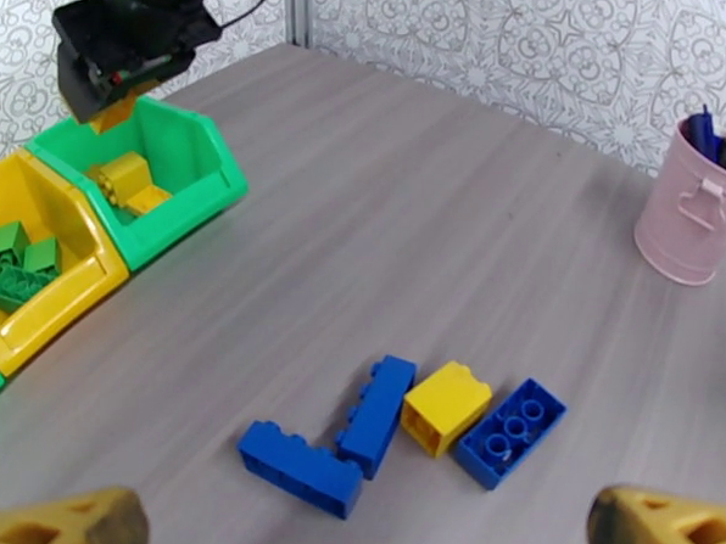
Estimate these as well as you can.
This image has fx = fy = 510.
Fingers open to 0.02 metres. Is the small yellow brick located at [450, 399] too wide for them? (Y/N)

Y

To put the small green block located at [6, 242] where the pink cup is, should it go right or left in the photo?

right

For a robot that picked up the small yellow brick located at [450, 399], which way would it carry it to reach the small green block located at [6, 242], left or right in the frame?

left

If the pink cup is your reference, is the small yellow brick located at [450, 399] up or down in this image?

down

